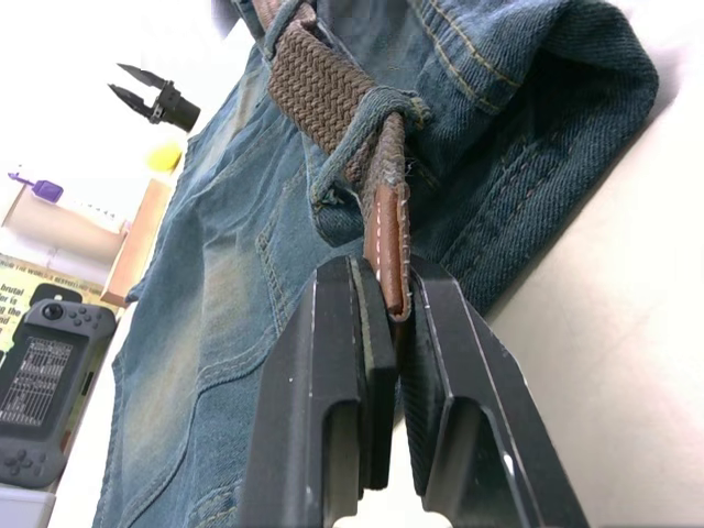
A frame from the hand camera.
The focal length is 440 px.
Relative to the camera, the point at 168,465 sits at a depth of 22.8 cm.
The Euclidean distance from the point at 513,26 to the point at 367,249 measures 6.7 cm.
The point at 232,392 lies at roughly 20.2 cm from the camera.
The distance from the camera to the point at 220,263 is 28.9 cm.
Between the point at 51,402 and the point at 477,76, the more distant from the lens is the point at 51,402.
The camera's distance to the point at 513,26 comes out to 10.3 cm.
